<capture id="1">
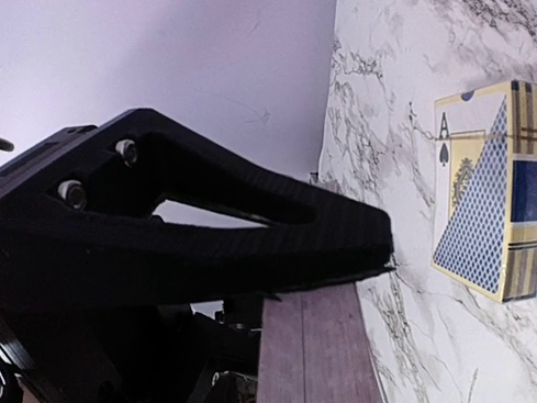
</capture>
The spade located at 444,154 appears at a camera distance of 17.7 centimetres.
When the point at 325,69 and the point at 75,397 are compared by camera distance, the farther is the point at 325,69.
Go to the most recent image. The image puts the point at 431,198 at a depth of 22.9 centimetres.
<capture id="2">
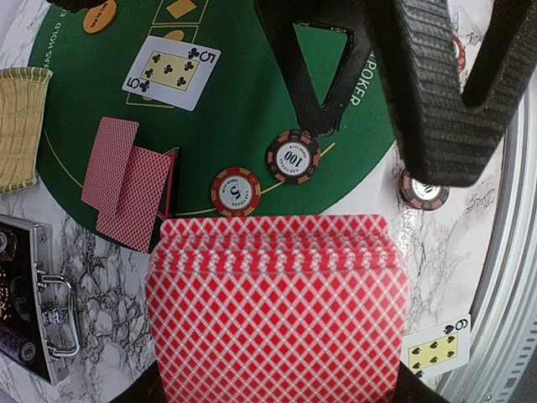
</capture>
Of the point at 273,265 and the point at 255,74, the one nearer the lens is the point at 273,265.
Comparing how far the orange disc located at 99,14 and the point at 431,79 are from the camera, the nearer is the point at 431,79.
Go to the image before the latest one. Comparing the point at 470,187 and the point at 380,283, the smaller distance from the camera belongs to the point at 470,187.
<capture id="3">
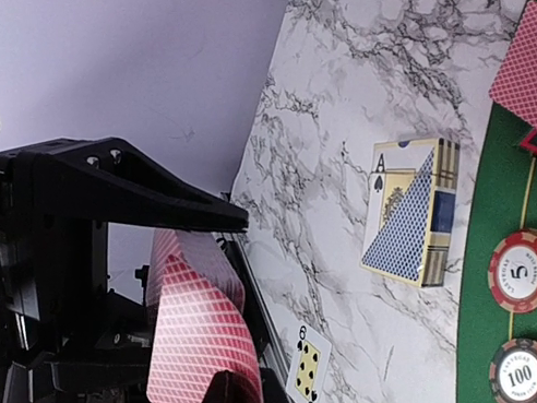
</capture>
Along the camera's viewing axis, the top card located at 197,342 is 10.1 centimetres out.
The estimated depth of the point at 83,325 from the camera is 16.1 centimetres.
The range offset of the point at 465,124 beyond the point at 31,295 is 8.9 centimetres.
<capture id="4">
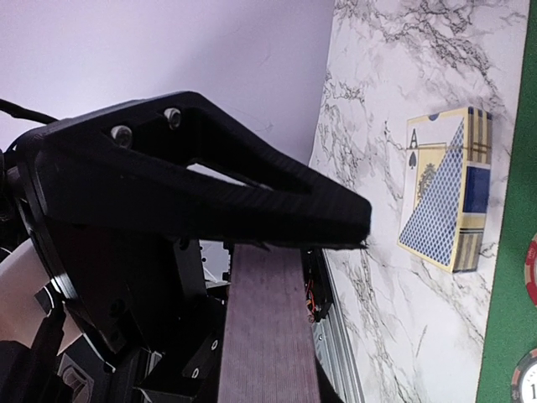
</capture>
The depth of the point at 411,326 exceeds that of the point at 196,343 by 5.9 centimetres.
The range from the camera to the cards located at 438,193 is 14.7 centimetres.
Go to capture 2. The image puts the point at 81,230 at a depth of 25.0 centimetres.
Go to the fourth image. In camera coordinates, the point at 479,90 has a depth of 12.8 centimetres.
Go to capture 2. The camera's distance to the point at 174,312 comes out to 6.1 centimetres.
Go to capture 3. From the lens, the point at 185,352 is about 10.6 centimetres away.
